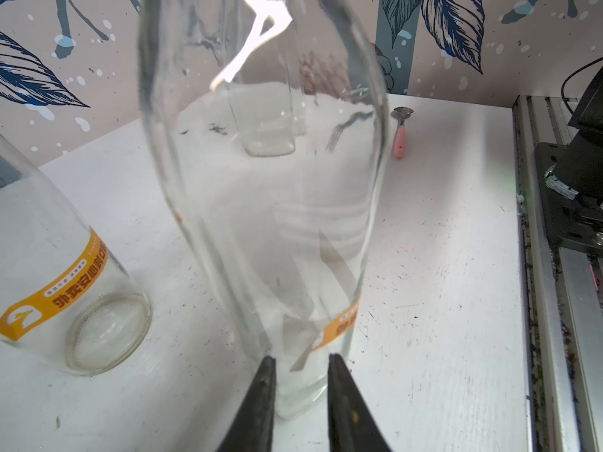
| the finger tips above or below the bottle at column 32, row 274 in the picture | below |
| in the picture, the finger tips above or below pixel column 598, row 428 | above |
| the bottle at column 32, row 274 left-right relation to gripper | left |
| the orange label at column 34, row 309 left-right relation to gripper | left |
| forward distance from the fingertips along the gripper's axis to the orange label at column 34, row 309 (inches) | 1.8 |
